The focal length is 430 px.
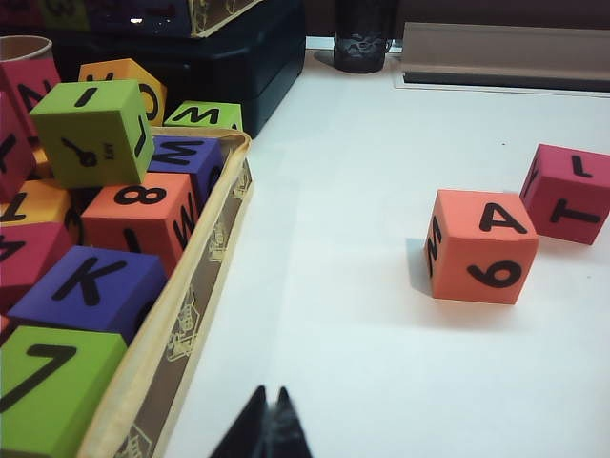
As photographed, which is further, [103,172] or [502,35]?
[502,35]

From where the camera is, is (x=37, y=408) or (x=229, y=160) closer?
(x=37, y=408)

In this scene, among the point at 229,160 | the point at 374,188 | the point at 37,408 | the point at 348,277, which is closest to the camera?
the point at 37,408

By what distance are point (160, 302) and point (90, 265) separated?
4.7 centimetres

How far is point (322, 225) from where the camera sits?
33.7cm

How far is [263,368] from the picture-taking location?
0.23 m

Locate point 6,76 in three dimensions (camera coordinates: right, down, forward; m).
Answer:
(-0.204, -0.102, 0.288)

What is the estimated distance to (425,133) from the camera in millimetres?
467

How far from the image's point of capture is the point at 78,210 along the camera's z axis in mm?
288

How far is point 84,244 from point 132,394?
0.15 m

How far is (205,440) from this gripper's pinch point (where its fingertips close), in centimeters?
13.2

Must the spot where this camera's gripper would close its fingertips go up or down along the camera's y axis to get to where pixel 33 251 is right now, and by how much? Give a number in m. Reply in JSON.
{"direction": "up", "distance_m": 0.027}

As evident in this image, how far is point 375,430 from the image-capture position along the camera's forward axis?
0.21m

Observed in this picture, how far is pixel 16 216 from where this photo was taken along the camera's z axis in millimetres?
257

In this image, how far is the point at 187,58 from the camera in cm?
38.3

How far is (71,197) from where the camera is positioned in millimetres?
283

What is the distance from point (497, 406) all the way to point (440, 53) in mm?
557

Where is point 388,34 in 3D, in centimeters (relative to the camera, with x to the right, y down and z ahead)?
(10.6, -27.4, 61.0)

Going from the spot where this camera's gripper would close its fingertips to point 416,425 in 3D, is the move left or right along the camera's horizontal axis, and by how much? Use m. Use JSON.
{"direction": "right", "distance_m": 0.059}

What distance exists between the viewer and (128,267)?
0.22 metres

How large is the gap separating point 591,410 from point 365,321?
0.400 ft

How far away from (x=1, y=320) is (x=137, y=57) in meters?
0.27

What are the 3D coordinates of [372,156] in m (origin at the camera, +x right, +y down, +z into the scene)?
(0.058, -0.072, 0.423)

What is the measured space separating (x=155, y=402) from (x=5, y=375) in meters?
0.06

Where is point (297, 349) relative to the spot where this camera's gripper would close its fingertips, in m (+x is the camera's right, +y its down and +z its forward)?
(0.001, 0.030, 0.150)

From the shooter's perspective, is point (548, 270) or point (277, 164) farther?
point (277, 164)

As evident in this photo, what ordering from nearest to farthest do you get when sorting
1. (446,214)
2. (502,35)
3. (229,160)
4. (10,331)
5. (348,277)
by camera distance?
(10,331)
(446,214)
(348,277)
(229,160)
(502,35)
